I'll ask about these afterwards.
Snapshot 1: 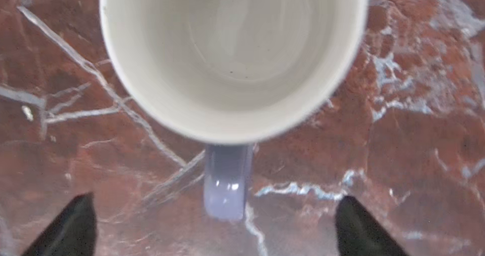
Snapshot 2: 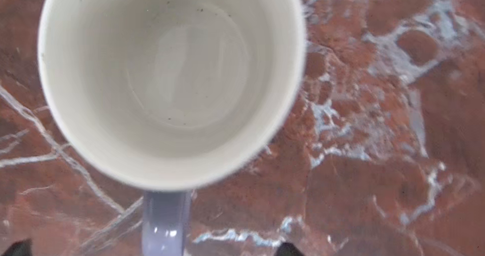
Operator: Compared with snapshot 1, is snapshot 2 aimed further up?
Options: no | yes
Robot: yes
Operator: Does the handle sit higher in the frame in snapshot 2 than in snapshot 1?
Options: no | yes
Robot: no
